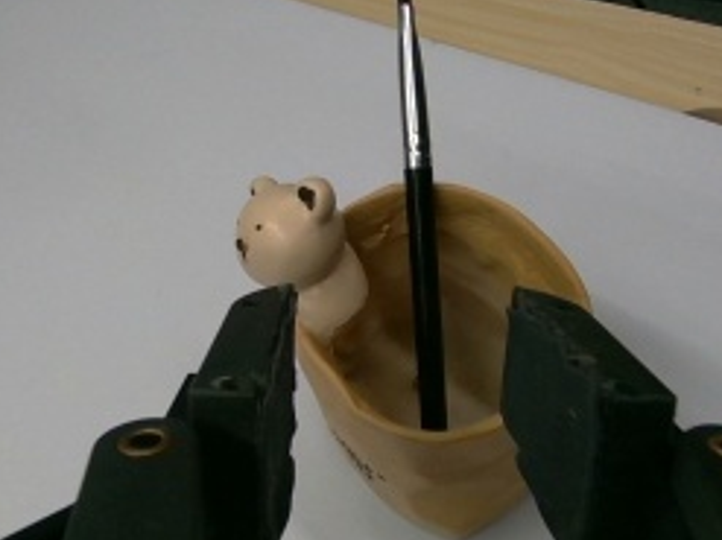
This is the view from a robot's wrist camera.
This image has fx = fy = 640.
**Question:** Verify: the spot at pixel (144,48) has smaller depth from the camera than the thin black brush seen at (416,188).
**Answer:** No.

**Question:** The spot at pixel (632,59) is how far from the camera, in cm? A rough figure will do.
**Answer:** The z-distance from the camera to the spot at pixel (632,59) is 34 cm.

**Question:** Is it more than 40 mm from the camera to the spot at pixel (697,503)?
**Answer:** Yes.

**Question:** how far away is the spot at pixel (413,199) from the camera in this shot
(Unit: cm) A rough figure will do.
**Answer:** Seen from the camera, the spot at pixel (413,199) lies at a depth of 17 cm.

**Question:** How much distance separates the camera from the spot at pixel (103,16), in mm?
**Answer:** From the lens, the spot at pixel (103,16) is about 455 mm away.

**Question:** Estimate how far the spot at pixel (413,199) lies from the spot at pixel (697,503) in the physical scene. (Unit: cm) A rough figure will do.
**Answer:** Measured in 3D, the distance from the spot at pixel (697,503) to the spot at pixel (413,199) is 12 cm.

